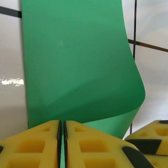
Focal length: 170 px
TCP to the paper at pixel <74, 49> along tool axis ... 1.8 inches
